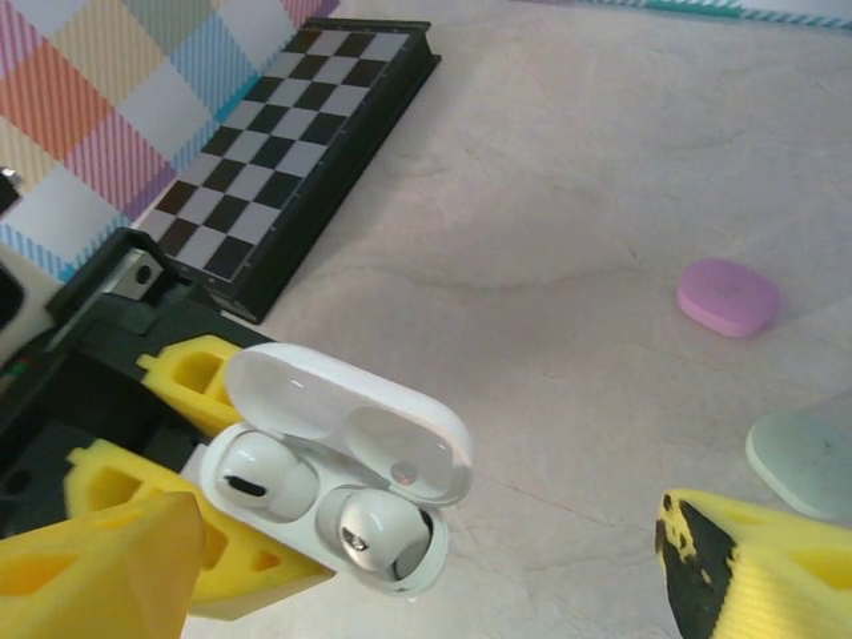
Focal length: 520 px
<question>On a centred gripper, which side is a bumper pad against the earbud at (261, 475) least needed, right or left?</question>
<answer>right</answer>
<question>If this photo were printed on thin paper and viewed from the printed side, on which side would the earbud at (261, 475) be: left or right?</question>
<answer>left</answer>
